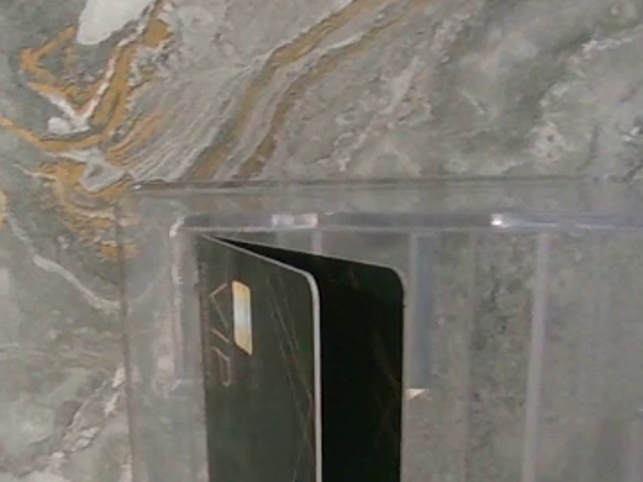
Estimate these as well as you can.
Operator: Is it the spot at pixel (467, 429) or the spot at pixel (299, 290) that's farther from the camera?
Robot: the spot at pixel (467, 429)
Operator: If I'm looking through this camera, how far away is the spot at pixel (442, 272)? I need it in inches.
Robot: about 5.7 inches
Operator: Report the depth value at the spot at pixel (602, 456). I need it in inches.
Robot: about 6.0 inches
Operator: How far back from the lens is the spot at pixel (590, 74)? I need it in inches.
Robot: about 5.6 inches
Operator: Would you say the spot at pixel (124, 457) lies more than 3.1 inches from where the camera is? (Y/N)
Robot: Y
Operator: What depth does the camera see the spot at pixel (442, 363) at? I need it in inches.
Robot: about 5.8 inches
